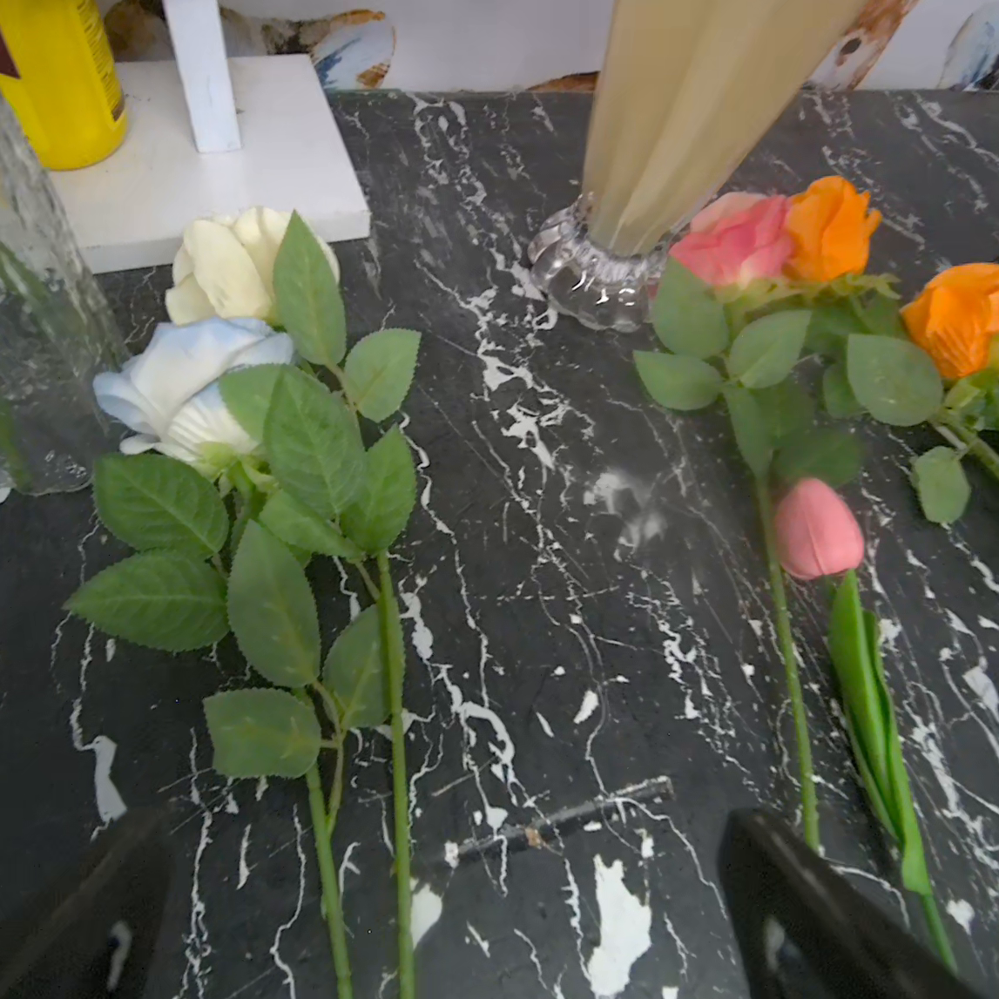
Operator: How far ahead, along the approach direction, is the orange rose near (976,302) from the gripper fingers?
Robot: ~284 millimeters
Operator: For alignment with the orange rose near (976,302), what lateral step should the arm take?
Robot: 300 millimeters right
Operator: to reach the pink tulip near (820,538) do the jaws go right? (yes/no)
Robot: Yes
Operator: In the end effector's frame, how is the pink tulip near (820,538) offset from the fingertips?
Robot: 170 millimeters right, 44 millimeters down and 172 millimeters forward
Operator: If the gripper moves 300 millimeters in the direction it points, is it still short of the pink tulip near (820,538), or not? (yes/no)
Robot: No
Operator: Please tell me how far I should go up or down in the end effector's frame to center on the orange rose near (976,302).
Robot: 37 millimeters up
